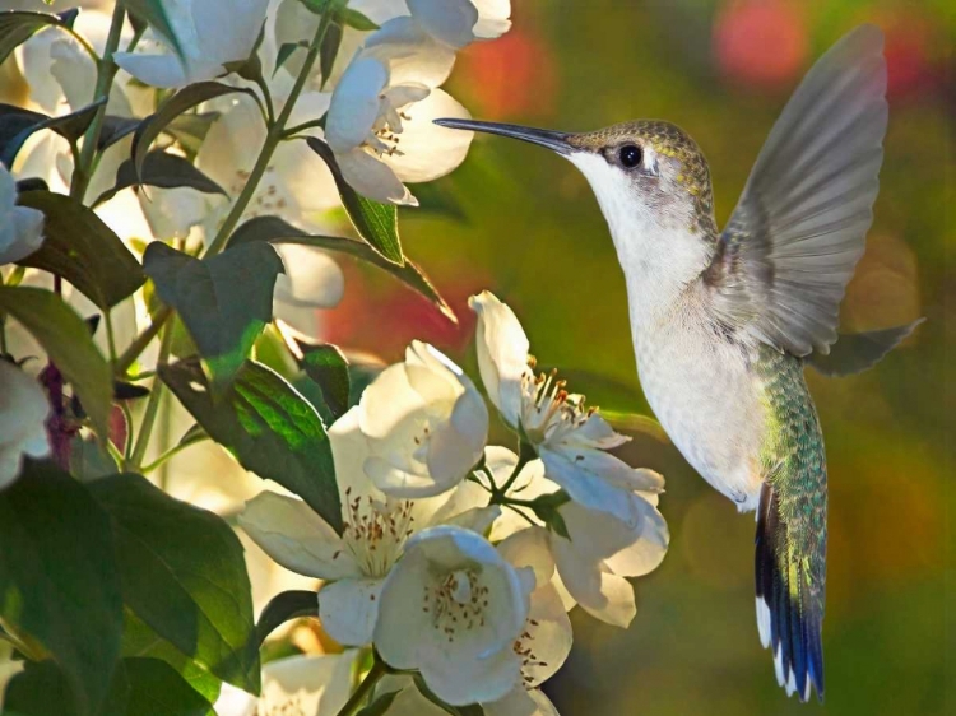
estimated depth of the white flower @ (360, 535): 23.0 cm.
the hummingbird @ (752, 311) span across: 3.9 cm.
the hummingbird @ (752, 311) depth: 28.8 cm.
